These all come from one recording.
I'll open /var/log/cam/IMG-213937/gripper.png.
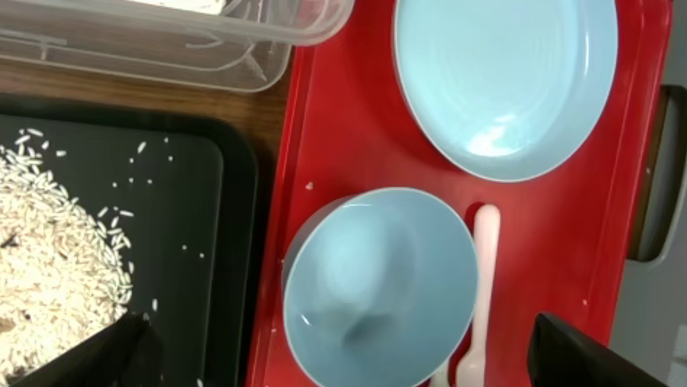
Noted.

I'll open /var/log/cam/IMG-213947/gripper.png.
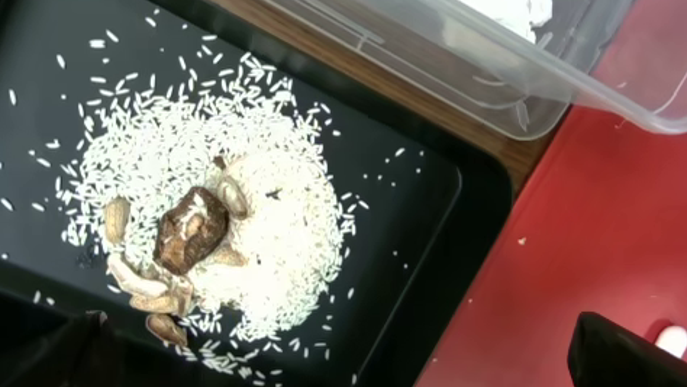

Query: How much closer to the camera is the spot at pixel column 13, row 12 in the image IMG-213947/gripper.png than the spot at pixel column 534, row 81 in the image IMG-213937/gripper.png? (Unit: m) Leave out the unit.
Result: 0.118
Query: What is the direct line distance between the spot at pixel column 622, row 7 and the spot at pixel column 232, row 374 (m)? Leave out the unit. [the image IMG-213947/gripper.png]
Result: 0.297
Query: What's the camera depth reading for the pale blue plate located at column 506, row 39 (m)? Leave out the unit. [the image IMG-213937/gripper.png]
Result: 0.317
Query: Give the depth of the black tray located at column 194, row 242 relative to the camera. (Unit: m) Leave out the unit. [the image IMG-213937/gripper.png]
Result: 0.259
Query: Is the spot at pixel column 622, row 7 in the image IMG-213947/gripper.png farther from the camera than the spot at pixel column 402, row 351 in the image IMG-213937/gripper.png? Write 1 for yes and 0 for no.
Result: 0
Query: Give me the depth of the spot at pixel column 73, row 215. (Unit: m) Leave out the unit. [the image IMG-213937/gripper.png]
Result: 0.232
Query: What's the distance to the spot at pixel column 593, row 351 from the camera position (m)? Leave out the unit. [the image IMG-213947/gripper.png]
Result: 0.088
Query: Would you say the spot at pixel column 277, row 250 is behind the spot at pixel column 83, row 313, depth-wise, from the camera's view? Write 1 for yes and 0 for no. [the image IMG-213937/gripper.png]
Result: 1
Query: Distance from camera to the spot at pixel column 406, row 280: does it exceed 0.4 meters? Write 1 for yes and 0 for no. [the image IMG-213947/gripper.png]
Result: 0
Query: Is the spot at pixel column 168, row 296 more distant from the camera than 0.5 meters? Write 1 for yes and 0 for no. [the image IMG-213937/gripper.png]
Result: 0
